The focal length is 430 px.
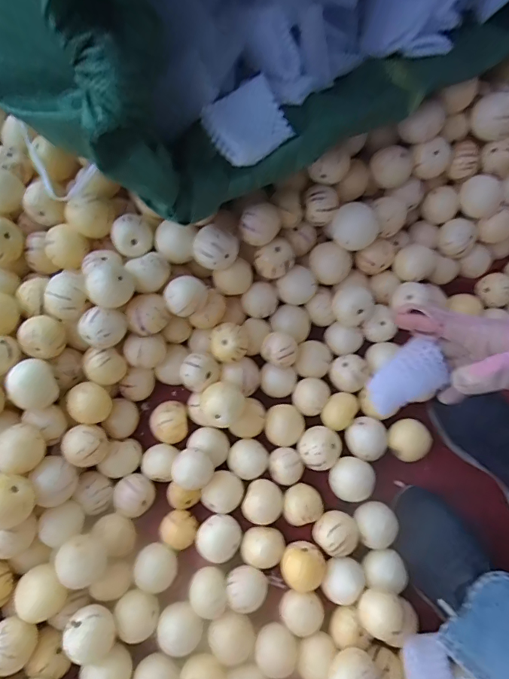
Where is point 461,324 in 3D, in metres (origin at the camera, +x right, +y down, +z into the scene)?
(0.170, -0.012, 0.353)

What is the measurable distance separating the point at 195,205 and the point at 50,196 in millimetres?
197

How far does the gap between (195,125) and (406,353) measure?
295 millimetres

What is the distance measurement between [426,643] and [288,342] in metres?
0.35

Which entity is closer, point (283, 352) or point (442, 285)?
point (283, 352)

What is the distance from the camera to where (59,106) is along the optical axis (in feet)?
1.32

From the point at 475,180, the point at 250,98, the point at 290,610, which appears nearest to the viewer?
the point at 250,98

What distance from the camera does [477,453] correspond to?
0.52 metres

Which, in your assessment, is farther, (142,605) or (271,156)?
(142,605)

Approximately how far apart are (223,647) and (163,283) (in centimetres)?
40.5

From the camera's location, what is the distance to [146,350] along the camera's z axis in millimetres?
503

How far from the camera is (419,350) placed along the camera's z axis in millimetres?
378

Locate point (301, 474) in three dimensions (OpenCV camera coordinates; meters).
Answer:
(0.056, 0.162, 0.514)

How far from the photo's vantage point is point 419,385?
0.38 m

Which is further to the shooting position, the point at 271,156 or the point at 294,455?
the point at 294,455

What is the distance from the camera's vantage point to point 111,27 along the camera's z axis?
29.7cm

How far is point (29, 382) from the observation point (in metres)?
0.46

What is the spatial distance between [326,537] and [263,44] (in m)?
0.52

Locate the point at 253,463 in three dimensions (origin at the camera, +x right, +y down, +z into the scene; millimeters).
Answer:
(-1, 150, 521)

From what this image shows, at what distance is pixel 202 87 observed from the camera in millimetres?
405

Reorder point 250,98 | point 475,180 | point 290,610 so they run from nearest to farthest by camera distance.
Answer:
point 250,98, point 290,610, point 475,180

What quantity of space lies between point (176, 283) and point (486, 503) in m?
0.48

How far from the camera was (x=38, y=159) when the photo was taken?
51.4 cm
